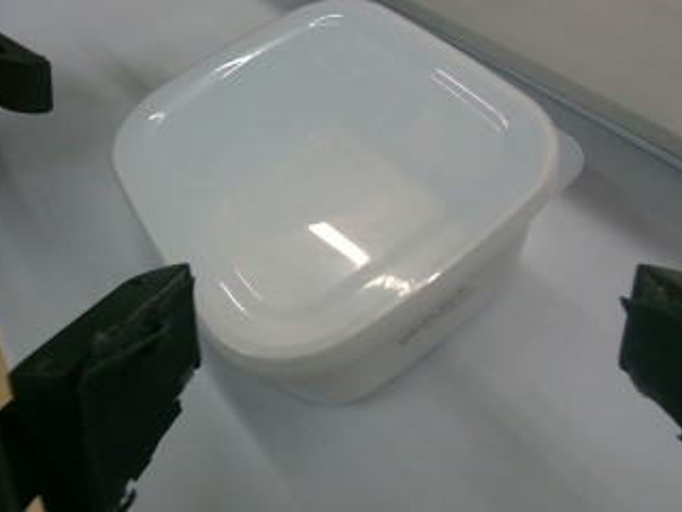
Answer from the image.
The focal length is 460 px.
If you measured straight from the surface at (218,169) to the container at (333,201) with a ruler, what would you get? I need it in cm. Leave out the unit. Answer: 3.8
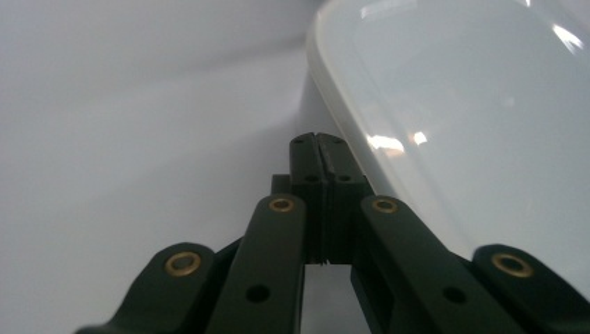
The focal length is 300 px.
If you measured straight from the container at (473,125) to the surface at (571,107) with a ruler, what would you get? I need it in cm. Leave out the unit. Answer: 7.8
